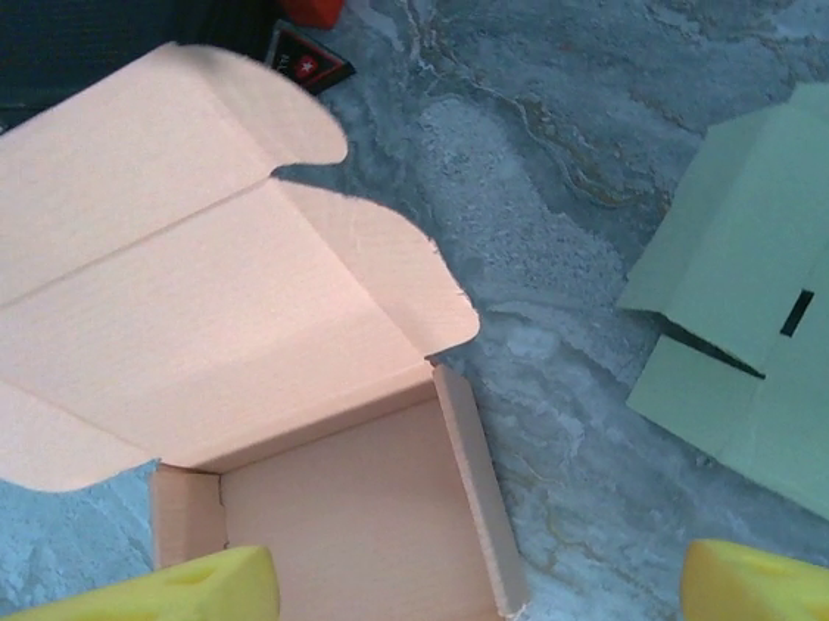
Where does the doubled cardboard at x=792, y=256 sit laterally compared with the fingertips?
Options: 12.4 centimetres to the left | 12.4 centimetres to the right
12.4 centimetres to the right
Self-check: in my camera frame, up or down to aim at the doubled cardboard at x=792, y=256?
Options: up | down
up
Could you tell me how far to the left or right the paper box at x=214, y=317 is from the fingers?
Options: 9.2 centimetres to the right | 9.2 centimetres to the left
9.2 centimetres to the left
The doubled cardboard at x=792, y=256 — how far ahead of the fingertips along the approach axis?
Options: 14.7 centimetres | 26.5 centimetres | 85.7 centimetres | 47.6 centimetres
14.7 centimetres
